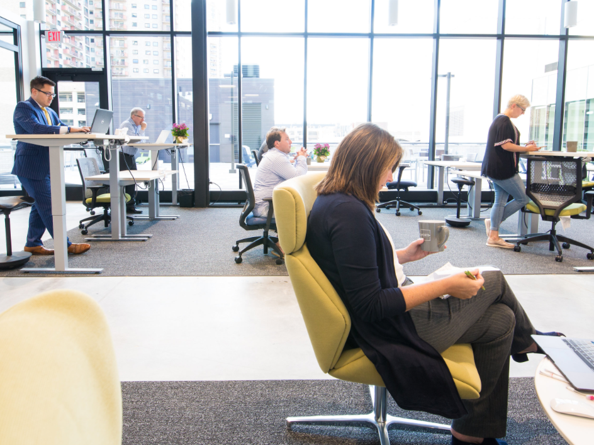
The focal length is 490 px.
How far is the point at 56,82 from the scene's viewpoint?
7998 mm

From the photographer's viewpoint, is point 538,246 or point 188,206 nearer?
point 538,246

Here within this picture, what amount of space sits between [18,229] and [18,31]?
352 cm

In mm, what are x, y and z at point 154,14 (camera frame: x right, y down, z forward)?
(-2344, -3425, 7987)

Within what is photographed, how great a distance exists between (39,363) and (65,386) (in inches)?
1.4

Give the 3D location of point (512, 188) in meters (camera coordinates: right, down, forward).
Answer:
(2.09, -0.33, 4.90)

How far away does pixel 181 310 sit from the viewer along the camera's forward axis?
10.0 ft

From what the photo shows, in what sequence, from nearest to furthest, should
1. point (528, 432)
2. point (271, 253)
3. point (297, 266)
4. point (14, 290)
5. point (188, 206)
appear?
1. point (297, 266)
2. point (528, 432)
3. point (14, 290)
4. point (271, 253)
5. point (188, 206)

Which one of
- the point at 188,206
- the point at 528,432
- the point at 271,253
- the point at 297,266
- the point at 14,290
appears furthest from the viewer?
the point at 188,206

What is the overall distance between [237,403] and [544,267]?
328 centimetres

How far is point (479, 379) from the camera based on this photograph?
1.46 meters

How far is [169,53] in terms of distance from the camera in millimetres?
8045

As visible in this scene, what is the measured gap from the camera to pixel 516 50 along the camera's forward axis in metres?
8.30

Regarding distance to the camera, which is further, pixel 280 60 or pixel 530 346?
pixel 280 60

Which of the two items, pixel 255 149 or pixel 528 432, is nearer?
pixel 528 432

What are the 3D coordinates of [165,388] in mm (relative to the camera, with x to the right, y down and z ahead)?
(-564, 708, 2080)

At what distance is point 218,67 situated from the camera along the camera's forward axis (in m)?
8.23

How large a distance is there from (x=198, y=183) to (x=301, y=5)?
11.1 ft

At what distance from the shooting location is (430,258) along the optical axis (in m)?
4.62

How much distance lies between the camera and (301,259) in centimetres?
149

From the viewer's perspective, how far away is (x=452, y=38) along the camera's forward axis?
26.9 ft

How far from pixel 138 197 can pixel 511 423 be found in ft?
24.3

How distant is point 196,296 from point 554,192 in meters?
3.35
